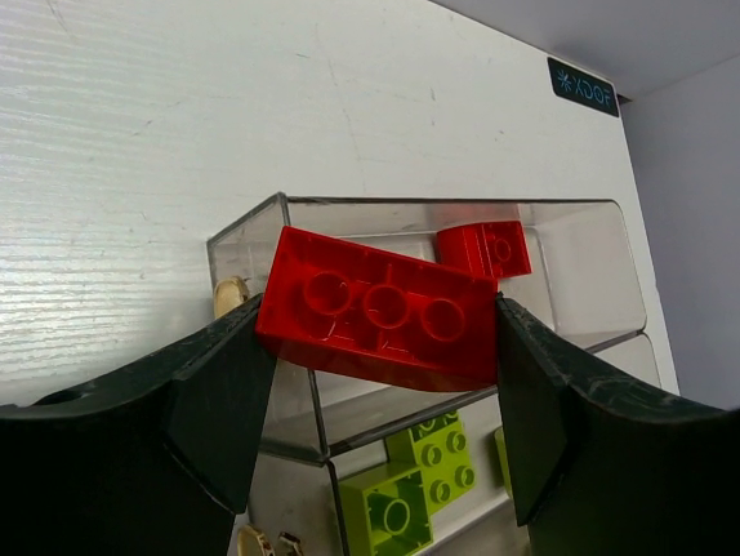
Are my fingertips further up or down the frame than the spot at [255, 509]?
Up.
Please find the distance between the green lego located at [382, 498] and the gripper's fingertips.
9.9 cm.
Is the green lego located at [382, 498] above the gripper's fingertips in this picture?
No.
